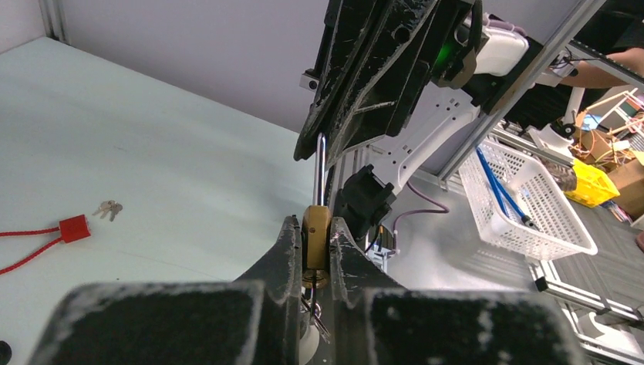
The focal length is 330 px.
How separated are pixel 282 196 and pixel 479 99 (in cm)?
38.8

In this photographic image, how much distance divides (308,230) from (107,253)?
46.7cm

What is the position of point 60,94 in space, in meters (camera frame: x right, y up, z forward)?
(-0.509, 0.171, 0.642)

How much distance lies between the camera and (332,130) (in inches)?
6.36

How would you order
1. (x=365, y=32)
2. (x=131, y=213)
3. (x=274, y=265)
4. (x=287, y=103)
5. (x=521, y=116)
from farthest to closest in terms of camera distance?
(x=521, y=116) → (x=287, y=103) → (x=131, y=213) → (x=365, y=32) → (x=274, y=265)

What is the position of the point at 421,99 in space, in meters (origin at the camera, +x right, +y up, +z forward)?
(0.162, 0.134, 0.537)

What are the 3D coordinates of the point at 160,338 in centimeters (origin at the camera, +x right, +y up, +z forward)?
(-1.5, -1.5, 3.1)

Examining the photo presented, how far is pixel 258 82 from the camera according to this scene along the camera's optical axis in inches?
31.74

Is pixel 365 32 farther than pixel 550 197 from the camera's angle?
No

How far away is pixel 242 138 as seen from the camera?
0.741m

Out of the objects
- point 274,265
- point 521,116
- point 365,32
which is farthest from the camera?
point 521,116

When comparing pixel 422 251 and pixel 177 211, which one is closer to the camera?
pixel 177 211

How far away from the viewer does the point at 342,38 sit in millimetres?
170

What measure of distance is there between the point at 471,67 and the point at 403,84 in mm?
155

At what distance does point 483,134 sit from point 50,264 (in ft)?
2.783

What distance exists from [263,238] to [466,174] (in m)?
0.602

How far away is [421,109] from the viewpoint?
0.536 metres

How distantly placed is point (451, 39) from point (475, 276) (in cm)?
56.3

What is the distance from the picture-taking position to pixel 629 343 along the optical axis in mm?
705

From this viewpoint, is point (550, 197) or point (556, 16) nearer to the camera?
point (556, 16)

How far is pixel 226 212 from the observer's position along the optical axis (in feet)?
1.933

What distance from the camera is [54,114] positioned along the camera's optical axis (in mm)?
604

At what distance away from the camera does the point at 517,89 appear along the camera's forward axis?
47.6 centimetres
